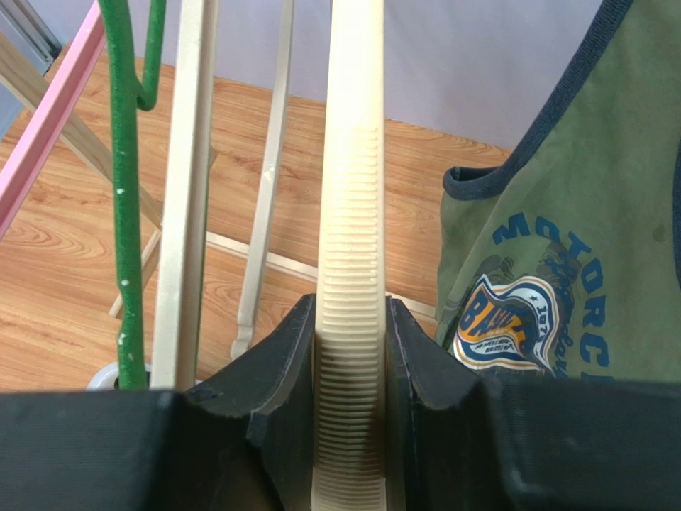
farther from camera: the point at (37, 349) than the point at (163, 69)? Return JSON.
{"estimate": false}
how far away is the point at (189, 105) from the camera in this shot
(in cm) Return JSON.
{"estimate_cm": 13.0}
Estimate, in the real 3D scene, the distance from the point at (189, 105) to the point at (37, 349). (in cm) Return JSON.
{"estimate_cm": 60.0}
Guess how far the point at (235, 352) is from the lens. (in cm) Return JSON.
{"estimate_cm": 58.1}
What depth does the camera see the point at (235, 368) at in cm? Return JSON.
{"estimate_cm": 8.8}
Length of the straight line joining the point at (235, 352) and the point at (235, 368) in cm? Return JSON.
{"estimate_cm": 51.6}
